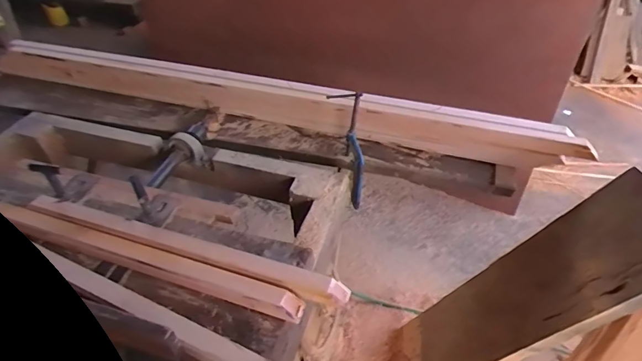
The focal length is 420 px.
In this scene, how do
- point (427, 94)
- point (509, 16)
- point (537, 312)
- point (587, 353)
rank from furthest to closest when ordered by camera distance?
point (427, 94) > point (509, 16) > point (587, 353) > point (537, 312)

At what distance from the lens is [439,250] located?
1.862m

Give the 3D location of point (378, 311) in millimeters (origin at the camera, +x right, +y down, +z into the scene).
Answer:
(220, 504, 1614)

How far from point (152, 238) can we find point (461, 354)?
0.937 meters

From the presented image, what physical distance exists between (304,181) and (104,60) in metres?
0.938

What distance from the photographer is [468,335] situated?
4.092 ft

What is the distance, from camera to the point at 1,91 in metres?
1.603

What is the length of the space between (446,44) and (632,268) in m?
1.476

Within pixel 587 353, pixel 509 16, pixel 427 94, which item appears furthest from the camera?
pixel 427 94

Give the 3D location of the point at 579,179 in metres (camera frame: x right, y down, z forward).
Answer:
(1.318, -0.007, 2.144)

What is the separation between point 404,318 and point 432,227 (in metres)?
0.508

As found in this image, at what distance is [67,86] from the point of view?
1.574 metres

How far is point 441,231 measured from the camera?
6.352 feet

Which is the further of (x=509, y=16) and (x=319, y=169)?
(x=509, y=16)

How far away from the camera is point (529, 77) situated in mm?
1952

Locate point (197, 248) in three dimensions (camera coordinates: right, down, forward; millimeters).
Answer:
(-254, 139, 865)

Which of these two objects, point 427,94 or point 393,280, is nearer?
point 393,280

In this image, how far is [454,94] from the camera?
2104 millimetres

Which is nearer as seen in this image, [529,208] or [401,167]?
[401,167]

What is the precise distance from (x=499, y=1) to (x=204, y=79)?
4.645ft

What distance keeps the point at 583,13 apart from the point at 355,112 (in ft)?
4.338

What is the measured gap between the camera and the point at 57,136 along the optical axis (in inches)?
52.41

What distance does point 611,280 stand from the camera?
0.889 metres
